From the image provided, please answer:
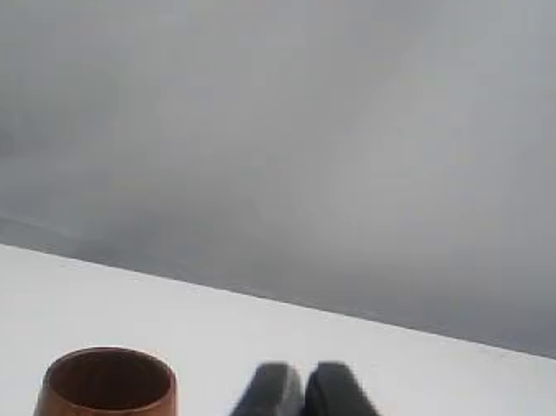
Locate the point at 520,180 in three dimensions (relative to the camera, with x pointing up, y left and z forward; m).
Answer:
(0.026, -0.239, 0.795)

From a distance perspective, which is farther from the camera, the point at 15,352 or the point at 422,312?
the point at 422,312

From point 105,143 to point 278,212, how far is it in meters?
0.195

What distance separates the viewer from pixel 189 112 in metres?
0.824

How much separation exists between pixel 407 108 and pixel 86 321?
367 millimetres

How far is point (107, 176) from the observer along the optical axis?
861 mm

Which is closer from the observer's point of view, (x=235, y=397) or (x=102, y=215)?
(x=235, y=397)

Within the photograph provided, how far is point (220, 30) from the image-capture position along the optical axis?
797 mm

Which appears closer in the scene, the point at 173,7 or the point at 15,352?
the point at 15,352

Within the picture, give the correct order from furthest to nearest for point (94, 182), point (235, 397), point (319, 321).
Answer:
point (94, 182) > point (319, 321) > point (235, 397)

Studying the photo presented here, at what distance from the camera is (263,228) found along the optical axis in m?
0.833

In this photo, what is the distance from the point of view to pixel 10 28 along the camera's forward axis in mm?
829

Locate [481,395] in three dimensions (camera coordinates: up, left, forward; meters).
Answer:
(-0.148, -0.160, 0.631)

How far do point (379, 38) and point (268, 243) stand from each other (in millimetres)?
233

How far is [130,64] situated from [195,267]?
220 mm

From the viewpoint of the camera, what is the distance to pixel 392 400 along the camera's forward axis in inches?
23.58

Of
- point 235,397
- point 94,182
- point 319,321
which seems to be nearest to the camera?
point 235,397

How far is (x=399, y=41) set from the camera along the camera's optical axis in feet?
2.538

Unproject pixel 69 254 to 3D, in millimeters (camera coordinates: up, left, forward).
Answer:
(-52, 230, 897)

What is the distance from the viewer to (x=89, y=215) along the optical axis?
87.9cm

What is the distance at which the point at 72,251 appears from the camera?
895mm

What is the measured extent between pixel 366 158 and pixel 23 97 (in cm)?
36.1

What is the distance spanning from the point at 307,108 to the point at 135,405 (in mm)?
427
